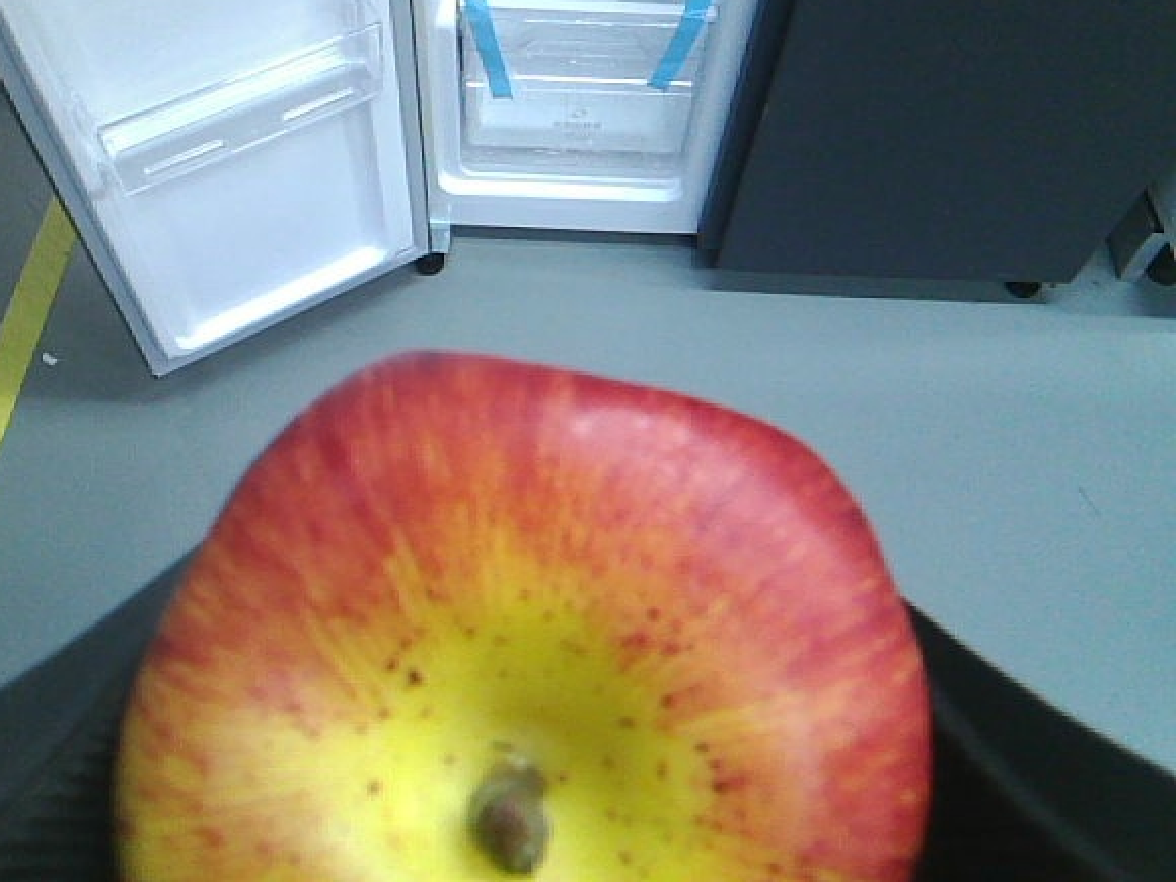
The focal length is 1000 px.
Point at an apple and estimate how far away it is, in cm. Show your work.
Location: (516, 619)
Edges: (165, 617), (907, 617)
Apparent size = 907 − 165 = 742 px
Real size ≈ 6.5 cm
Distance from the camera = focal length × real size ÷ apparent size = 1000 × 6.5 ÷ 742 = 8.8 cm
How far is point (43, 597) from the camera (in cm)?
110.5
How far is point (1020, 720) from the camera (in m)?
0.09
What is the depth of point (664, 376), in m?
1.28
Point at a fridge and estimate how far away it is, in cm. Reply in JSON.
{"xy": [268, 100], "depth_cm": 94.7}
